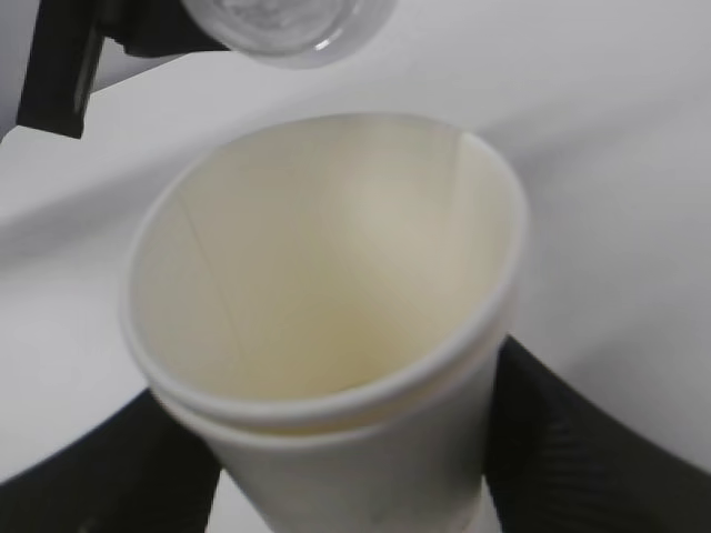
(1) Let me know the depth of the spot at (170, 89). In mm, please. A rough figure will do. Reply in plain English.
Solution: Estimated at 562 mm.
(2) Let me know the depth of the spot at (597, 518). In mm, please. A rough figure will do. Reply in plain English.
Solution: Estimated at 64 mm.
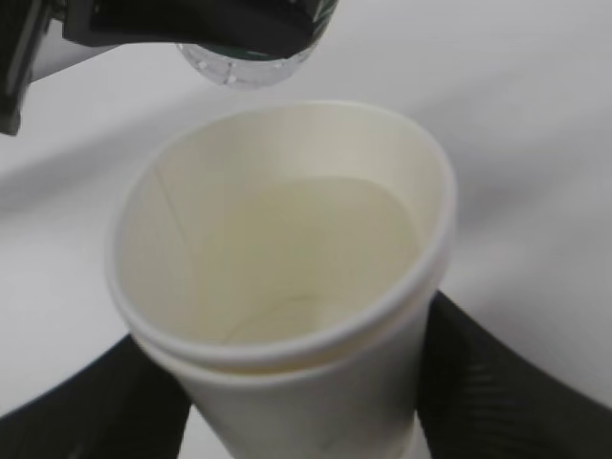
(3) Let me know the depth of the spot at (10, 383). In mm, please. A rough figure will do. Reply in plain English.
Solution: Estimated at 253 mm.
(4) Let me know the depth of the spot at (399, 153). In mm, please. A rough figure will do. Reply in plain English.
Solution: Estimated at 108 mm.
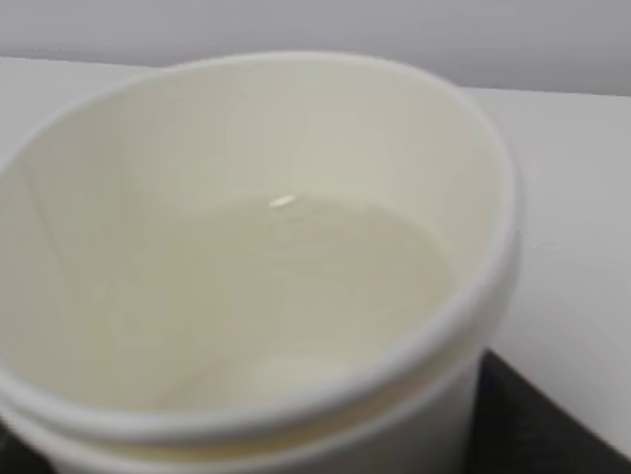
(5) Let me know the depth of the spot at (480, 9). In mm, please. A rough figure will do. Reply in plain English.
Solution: Estimated at 290 mm.
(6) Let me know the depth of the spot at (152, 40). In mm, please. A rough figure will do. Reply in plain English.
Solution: Estimated at 375 mm.
